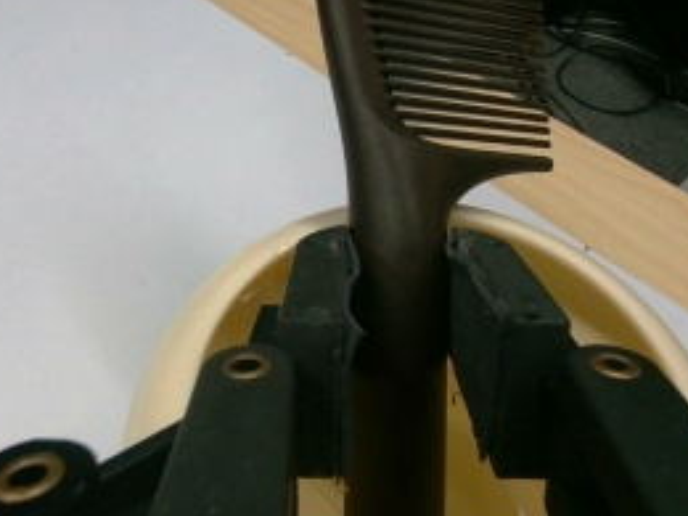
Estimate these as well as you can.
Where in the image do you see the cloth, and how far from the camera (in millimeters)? not in view
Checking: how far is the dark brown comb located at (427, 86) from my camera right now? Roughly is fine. approximately 107 mm
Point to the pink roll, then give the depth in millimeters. not visible
